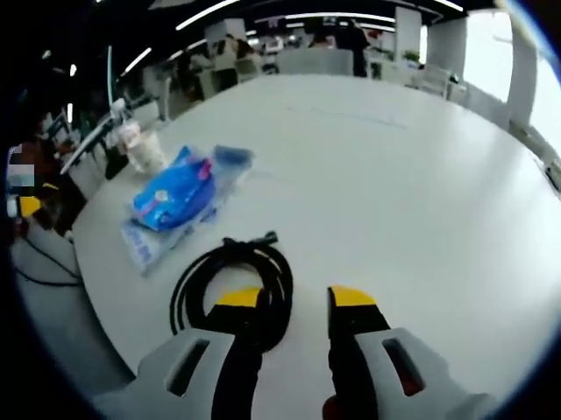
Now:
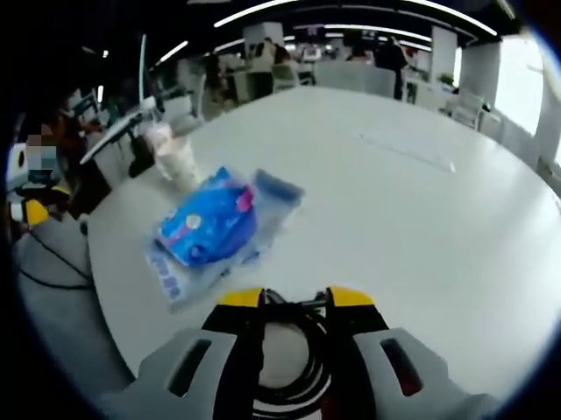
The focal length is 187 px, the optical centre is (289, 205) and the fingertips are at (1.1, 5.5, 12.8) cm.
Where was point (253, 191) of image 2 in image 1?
[211, 162]
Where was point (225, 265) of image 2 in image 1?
[188, 224]
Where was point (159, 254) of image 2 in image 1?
[134, 228]
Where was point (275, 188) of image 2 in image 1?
[229, 156]
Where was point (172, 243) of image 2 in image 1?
[144, 215]
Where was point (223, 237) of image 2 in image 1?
[186, 203]
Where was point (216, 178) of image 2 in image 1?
[179, 157]
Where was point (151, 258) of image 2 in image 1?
[127, 232]
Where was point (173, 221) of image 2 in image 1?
[144, 197]
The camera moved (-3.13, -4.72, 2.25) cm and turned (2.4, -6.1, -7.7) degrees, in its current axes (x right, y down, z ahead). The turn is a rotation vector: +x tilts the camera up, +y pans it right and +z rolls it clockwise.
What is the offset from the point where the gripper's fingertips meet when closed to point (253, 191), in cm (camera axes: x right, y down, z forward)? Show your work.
In image 1: (211, 162)
Lens distortion: too large to triangulate
Depth by eye ≈ 26.6 cm
Right of the camera = (x - centre x) × depth / focal length = (253 - 289) × 26.6 / 187 = -5.1 cm
Down from the camera = (y - centre y) × depth / focal length = (191 - 205) × 26.6 / 187 = -2.0 cm
Offset = (right, down, depth) - fingertips = (-5.1, -2.0, 26.6) - (1.1, 5.5, 12.8) = (-6.2, -7.5, 13.8) cm
Between the fingers? no
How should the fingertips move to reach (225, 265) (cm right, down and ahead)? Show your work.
In image 1: (188, 224)
Lens distortion: too large to triangulate
Depth by eye ≈ 18.1 cm
Right of the camera ≈ -6.7 cm
Down from the camera ≈ 6.4 cm
Offset = (right, down, depth) - fingertips = (-6.7, 6.4, 18.1) - (1.1, 5.5, 12.8) = (-7.8, 0.9, 5.3) cm
Between the fingers? no
